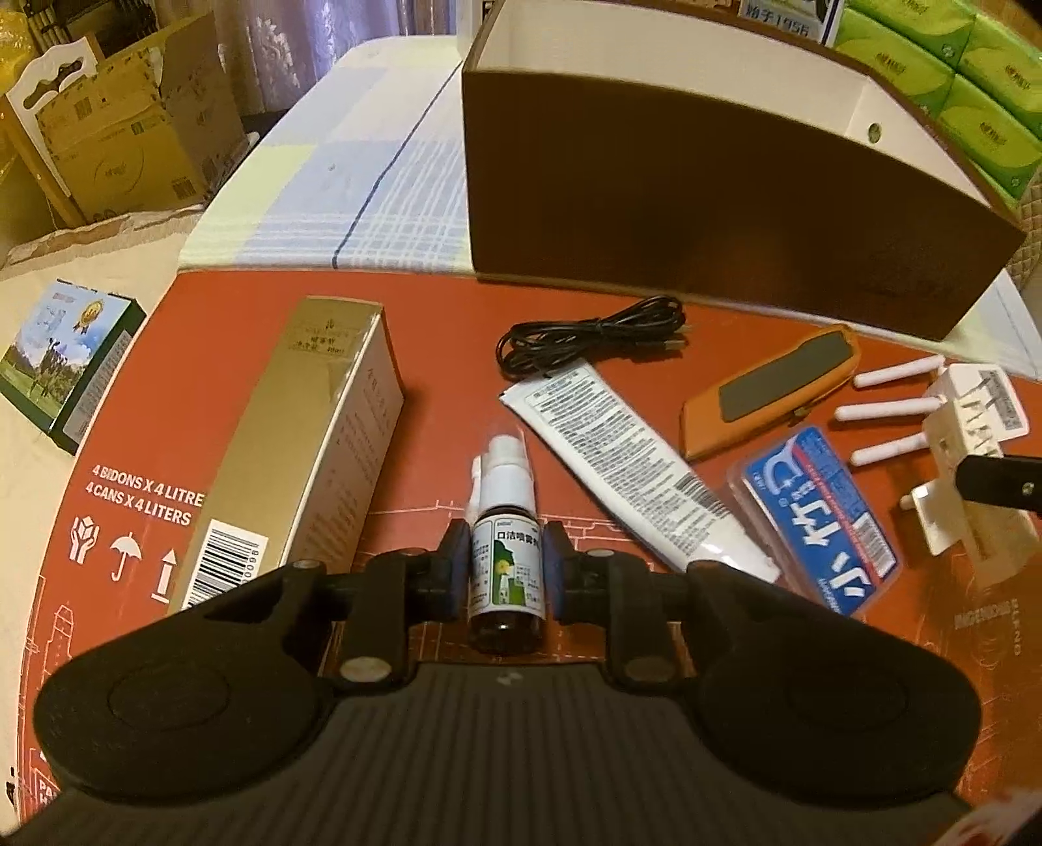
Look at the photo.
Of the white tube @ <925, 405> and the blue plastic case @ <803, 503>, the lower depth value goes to the blue plastic case.
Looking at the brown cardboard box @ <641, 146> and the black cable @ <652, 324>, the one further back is the black cable.
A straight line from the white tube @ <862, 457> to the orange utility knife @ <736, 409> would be 80mm long.
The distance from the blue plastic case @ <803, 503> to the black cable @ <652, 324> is 108mm.
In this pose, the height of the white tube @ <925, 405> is 19mm.
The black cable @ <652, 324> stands 21mm high.
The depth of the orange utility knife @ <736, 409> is 202mm.
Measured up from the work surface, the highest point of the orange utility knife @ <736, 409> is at 18mm.
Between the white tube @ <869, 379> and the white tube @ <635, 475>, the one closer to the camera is the white tube @ <635, 475>.
